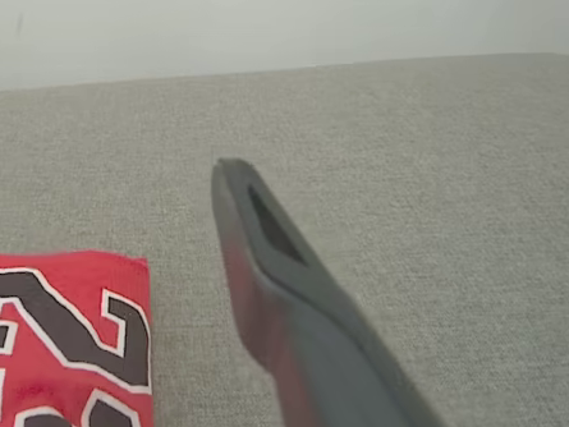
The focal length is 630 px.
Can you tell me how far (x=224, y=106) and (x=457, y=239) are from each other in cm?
17.0

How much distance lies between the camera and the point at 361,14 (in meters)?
0.622

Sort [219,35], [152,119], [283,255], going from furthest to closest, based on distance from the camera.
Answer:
[219,35], [152,119], [283,255]

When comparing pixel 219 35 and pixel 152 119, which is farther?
pixel 219 35

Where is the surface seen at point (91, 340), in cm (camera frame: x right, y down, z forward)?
(-6.3, 4.3, 20.6)

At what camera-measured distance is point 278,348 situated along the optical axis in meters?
0.086

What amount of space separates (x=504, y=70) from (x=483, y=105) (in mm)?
72

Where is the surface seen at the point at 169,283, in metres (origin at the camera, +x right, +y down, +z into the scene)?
(-0.048, 0.030, 0.269)

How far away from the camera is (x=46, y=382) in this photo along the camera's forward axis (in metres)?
0.185

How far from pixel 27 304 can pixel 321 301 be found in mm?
156

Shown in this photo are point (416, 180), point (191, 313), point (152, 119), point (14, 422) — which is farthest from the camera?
point (152, 119)

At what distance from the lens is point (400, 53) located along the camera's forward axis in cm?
65.4

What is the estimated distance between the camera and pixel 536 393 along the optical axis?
0.822ft

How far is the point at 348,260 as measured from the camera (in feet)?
0.962

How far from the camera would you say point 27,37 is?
0.565m

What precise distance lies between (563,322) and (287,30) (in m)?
0.413

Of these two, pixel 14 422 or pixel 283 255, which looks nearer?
pixel 283 255

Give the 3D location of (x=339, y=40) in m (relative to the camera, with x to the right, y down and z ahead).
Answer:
(0.051, -0.168, 0.633)

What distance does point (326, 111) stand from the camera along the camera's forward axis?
0.412 m

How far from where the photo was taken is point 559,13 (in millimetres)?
662

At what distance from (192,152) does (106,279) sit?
13.7cm

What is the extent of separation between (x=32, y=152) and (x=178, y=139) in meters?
0.087

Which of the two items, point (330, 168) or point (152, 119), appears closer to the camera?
point (330, 168)
